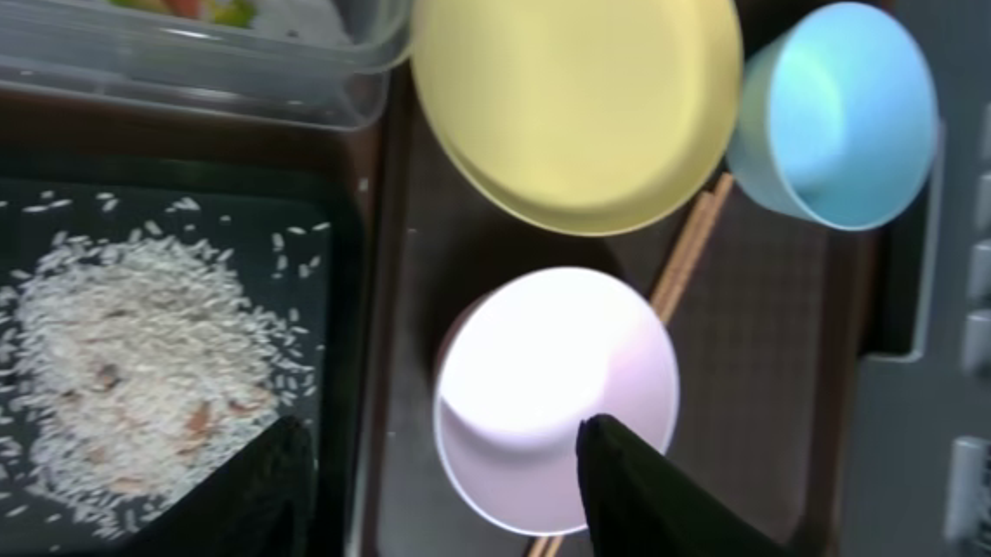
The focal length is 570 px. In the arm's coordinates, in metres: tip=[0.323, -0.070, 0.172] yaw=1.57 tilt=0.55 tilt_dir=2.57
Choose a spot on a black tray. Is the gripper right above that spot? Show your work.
Black tray: pixel (273, 200)
Where the gripper would land: (319, 318)
Gap right in the image ≈ -0.021 m
Gap up in the image ≈ 0.054 m
Image right, in the arm's axes = (cos(yaw), sin(yaw)) = (cos(1.57), sin(1.57)) = (0.001, 1.000)
Image up, in the arm's axes = (-sin(yaw), cos(yaw)) = (-1.000, 0.001)
Move = gap right * image right + gap up * image up = -0.021 * (0.001, 1.000) + 0.054 * (-1.000, 0.001) = (-0.054, -0.021) m
New position = tip + move = (0.323, -0.070) + (-0.054, -0.021) = (0.269, -0.091) m
Distance to move = sqrt((-0.054)^2 + (-0.021)^2) = 0.058 m
Lined up (within 0.02 m)? 0.058 >= 0.02, so no
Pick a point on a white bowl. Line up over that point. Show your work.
White bowl: pixel (559, 356)
Where the gripper would land: (319, 318)
Gap right in the image ≈ 0.123 m
Gap up in the image ≈ -0.023 m
Image right, in the arm's axes = (cos(yaw), sin(yaw)) = (cos(1.57), sin(1.57)) = (0.001, 1.000)
Image up, in the arm's axes = (-sin(yaw), cos(yaw)) = (-1.000, 0.001)
Move = gap right * image right + gap up * image up = 0.123 * (0.001, 1.000) + (-0.023) * (-1.000, 0.001) = (0.023, 0.123) m
New position = tip + move = (0.323, -0.070) + (0.023, 0.123) = (0.346, 0.053) m
Distance to move = sqrt(0.023^2 + 0.123^2) = 0.125 m
Lined up to begin with (within 0.02 m)? 0.125 >= 0.02, so no
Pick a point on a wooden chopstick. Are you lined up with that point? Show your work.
Wooden chopstick: pixel (705, 212)
Where the gripper would land: (319, 318)
Gap right in the image ≈ 0.212 m
Gap up in the image ≈ 0.054 m
Image right, in the arm's axes = (cos(yaw), sin(yaw)) = (cos(1.57), sin(1.57)) = (0.001, 1.000)
Image up, in the arm's axes = (-sin(yaw), cos(yaw)) = (-1.000, 0.001)
Move = gap right * image right + gap up * image up = 0.212 * (0.001, 1.000) + 0.054 * (-1.000, 0.001) = (-0.054, 0.212) m
New position = tip + move = (0.323, -0.070) + (-0.054, 0.212) = (0.269, 0.142) m
Distance to move = sqrt((-0.054)^2 + 0.212^2) = 0.219 m
Lined up (within 0.02 m)? 0.219 >= 0.02, so no
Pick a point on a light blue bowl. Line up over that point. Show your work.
Light blue bowl: pixel (832, 141)
Where the gripper would land: (319, 318)
Gap right in the image ≈ 0.303 m
Gap up in the image ≈ 0.100 m
Image right, in the arm's axes = (cos(yaw), sin(yaw)) = (cos(1.57), sin(1.57)) = (0.001, 1.000)
Image up, in the arm's axes = (-sin(yaw), cos(yaw)) = (-1.000, 0.001)
Move = gap right * image right + gap up * image up = 0.303 * (0.001, 1.000) + 0.100 * (-1.000, 0.001) = (-0.100, 0.303) m
New position = tip + move = (0.323, -0.070) + (-0.100, 0.303) = (0.223, 0.233) m
Distance to move = sqrt((-0.100)^2 + 0.303^2) = 0.319 m
Lined up to begin with (within 0.02 m)? 0.319 >= 0.02, so no
